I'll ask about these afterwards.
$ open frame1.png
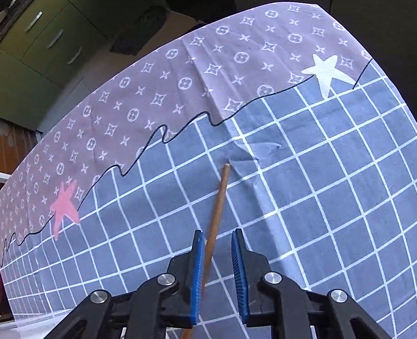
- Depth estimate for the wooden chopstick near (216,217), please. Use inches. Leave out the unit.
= 5.4
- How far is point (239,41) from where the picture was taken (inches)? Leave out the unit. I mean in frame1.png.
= 6.5
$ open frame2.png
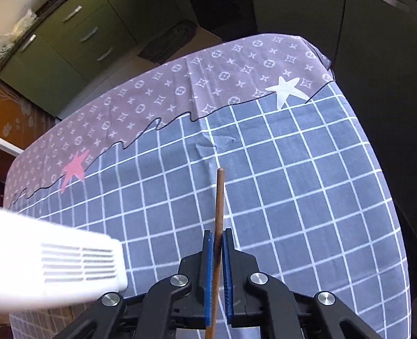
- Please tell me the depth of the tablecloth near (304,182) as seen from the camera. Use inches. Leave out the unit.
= 6.4
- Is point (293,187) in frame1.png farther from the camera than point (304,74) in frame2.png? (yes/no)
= No.
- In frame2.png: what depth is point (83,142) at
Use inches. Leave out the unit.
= 10.0
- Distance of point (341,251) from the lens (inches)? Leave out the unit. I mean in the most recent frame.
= 5.4
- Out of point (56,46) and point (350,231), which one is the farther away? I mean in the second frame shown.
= point (56,46)
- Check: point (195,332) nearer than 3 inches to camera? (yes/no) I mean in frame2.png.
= No.
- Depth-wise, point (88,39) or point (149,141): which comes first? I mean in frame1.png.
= point (149,141)
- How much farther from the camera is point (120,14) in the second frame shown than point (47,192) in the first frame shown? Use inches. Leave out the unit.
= 36.8
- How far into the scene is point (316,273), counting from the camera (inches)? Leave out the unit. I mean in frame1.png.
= 4.4
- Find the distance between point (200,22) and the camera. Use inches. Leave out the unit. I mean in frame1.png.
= 43.9
